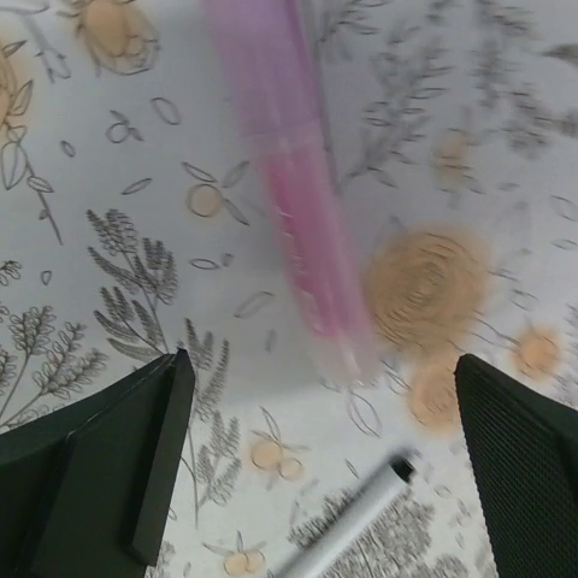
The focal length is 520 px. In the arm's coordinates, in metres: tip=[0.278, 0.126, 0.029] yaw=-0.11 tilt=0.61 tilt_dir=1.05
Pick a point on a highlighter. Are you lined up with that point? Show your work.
Highlighter: at (253, 24)
Spot straight below the gripper: (304, 332)
Error right in the image: about -0.013 m
Error up in the image: about 0.089 m
Image right, in the arm's axes = (cos(yaw), sin(yaw)) = (cos(-0.11), sin(-0.11)) = (0.994, -0.110)
Image up, in the arm's axes = (-sin(yaw), cos(yaw)) = (0.110, 0.994)
Move = error right * image right + error up * image up = -0.013 * (0.994, -0.110) + 0.089 * (0.110, 0.994) = (-0.003, 0.090) m
Target = tip + move = (0.278, 0.126) + (-0.003, 0.090) = (0.275, 0.216) m
Distance to move = sqrt((-0.003)^2 + 0.090^2) = 0.090 m
Lined up (within 0.02 m)? 0.090 >= 0.02, so no
